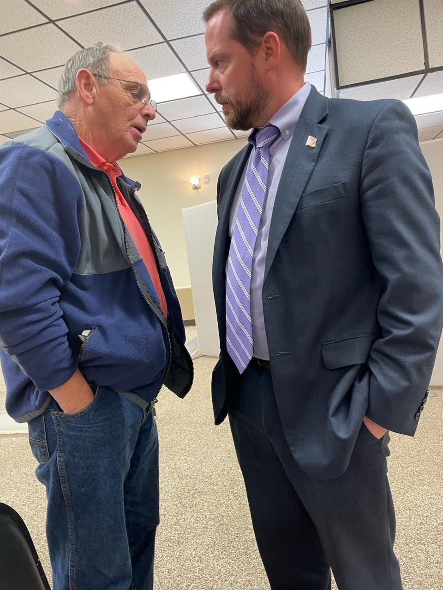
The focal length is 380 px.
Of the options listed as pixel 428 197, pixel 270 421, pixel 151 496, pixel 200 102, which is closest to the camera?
pixel 428 197

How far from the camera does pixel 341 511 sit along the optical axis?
85 cm

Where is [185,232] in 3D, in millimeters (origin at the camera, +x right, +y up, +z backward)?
(-386, 679, -4086)

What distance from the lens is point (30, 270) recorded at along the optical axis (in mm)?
778

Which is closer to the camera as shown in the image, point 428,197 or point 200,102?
point 428,197

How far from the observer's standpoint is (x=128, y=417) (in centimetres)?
94

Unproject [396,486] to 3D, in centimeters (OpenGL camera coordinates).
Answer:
(83, -91, -180)

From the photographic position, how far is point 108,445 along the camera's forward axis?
0.88m

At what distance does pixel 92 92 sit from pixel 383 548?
4.42 ft

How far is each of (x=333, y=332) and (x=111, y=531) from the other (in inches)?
27.3

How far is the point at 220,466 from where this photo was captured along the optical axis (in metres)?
2.11

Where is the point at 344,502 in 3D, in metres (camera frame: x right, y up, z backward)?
(0.28, -0.47, -0.85)

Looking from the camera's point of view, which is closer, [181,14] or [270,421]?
[270,421]

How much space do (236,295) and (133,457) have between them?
558mm

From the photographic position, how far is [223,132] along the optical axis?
5.95 metres

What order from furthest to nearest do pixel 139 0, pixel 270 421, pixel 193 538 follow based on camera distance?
pixel 139 0
pixel 193 538
pixel 270 421

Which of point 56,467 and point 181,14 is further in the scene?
point 181,14

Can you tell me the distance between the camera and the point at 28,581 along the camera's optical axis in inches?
27.6

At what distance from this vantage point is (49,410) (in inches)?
34.3

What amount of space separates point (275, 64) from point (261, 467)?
106cm

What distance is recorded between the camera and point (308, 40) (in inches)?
38.4

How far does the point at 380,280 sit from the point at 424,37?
292cm

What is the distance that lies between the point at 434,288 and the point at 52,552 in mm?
1038
